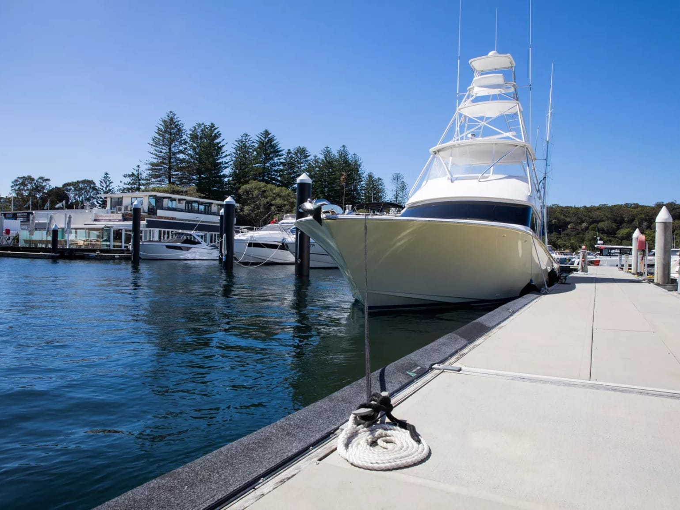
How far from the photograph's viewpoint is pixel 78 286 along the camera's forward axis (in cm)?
1538

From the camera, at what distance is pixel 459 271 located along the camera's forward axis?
10.2 m

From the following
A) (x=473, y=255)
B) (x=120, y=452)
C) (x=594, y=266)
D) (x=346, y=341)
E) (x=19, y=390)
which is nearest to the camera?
(x=120, y=452)

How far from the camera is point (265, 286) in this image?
58.5 feet

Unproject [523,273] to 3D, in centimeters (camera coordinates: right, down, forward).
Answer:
(435, 44, 1145)

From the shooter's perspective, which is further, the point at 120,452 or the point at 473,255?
the point at 473,255

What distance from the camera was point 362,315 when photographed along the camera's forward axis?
11.1 meters

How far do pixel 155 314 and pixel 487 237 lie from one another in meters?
7.15

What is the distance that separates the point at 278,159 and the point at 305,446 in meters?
62.3

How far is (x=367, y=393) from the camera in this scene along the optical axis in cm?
287

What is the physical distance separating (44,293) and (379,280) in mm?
9896

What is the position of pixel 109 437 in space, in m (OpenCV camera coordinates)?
(-1.87, 1.48, 3.88)

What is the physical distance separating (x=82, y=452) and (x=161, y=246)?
32894 millimetres

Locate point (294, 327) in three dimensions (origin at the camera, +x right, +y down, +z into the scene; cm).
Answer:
(-87, 138, 917)

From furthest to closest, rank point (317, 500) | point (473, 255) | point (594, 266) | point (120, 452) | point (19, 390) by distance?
point (594, 266) > point (473, 255) > point (19, 390) > point (120, 452) > point (317, 500)

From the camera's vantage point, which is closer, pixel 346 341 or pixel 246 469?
pixel 246 469

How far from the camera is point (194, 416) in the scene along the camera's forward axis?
432 centimetres

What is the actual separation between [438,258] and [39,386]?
7.11 m

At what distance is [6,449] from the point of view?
367 cm

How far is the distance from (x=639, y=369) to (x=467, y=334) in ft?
5.87

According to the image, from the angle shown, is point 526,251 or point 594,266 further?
point 594,266

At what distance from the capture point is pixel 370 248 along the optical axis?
9.47 m

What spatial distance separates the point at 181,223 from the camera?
146ft
